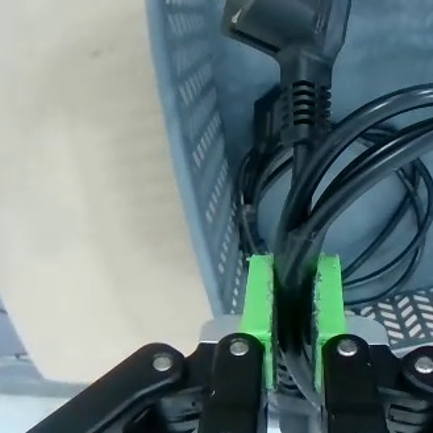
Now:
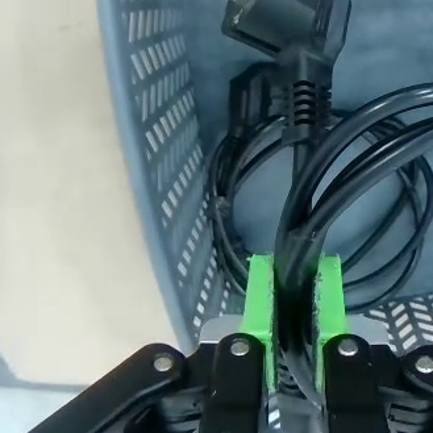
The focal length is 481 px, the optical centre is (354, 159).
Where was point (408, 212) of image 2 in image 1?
[411, 214]
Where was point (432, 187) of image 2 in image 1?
[432, 191]
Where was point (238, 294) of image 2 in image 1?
hidden
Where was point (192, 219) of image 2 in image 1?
[225, 224]
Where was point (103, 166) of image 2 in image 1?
[135, 179]
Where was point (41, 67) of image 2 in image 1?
[75, 89]
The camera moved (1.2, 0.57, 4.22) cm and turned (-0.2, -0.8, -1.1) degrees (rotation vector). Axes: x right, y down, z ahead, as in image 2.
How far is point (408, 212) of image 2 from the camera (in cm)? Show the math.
Same point in image 1: (411, 214)
Lens distortion: small
Corrected for the turn = (411, 214) rotated by (0.2, 0.8, 1.1) degrees = (417, 214)
Shift in x = 417 − 408 = 9 px, too small to triangulate
Depth by eye ≈ 35.5 cm
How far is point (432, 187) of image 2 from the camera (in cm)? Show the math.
Same point in image 1: (432, 191)
Lens distortion: small
Corrected for the turn = (432, 191) rotated by (0.2, 0.8, 1.1) degrees = (438, 191)
Shift in x = 438 − 432 = 6 px, too small to triangulate
Depth by eye ≈ 32.6 cm
